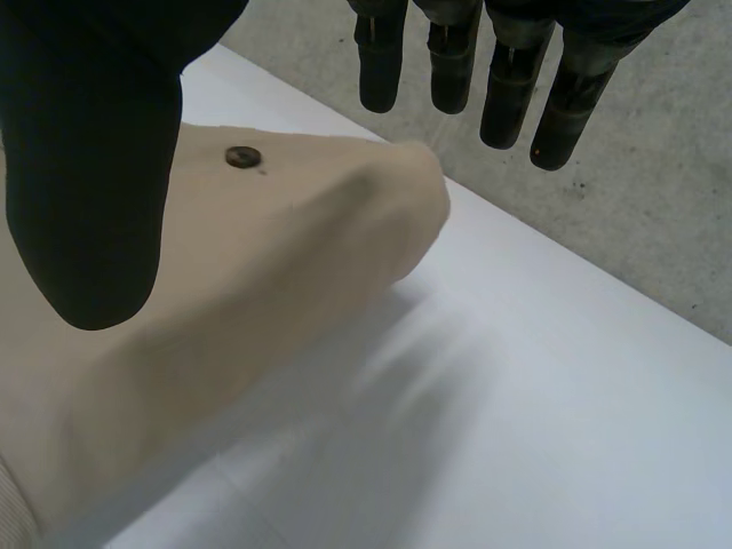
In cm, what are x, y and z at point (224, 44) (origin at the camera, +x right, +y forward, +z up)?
(-25.4, 82.8, 42.0)

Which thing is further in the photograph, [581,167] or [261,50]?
[261,50]

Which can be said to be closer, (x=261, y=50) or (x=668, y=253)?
(x=668, y=253)

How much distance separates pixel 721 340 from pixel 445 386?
42.1cm

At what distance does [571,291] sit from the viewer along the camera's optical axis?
1.568ft

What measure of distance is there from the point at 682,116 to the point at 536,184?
6.72 inches

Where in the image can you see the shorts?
[252,286]

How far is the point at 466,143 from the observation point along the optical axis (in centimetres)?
63.7

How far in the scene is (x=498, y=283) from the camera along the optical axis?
0.442 m

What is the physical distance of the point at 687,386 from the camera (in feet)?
1.328

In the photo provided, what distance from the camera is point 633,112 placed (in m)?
0.522

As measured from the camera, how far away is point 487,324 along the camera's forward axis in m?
0.388

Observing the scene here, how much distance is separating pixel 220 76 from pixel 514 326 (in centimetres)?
56.4

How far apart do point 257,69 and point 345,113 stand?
0.183 m

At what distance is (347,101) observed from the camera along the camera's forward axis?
0.723 meters

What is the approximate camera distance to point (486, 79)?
0.600 m

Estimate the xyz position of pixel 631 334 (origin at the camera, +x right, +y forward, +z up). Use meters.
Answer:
(0.268, 0.444, -0.063)

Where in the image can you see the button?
(243, 157)
